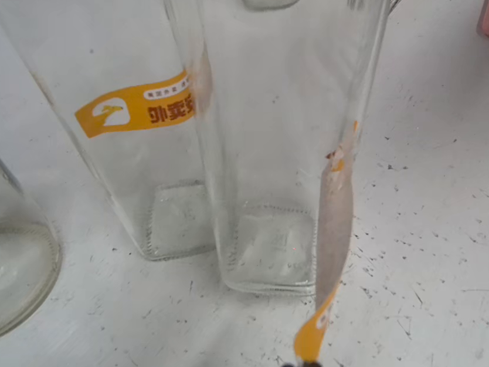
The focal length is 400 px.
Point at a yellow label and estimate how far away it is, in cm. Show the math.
Pixel: (150, 106)
Opposite edges: (80, 125), (192, 94)
Size in pixels = sqrt((192 - 80)**2 + (125 - 94)**2) = 116 px
True size ~ 4.1 cm
Depth = focal length * true size / size in pixels = 400 * 4.1 / 116 = 14.1 cm
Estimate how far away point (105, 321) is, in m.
0.205
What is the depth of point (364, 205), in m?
0.247
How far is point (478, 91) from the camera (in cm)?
31.2
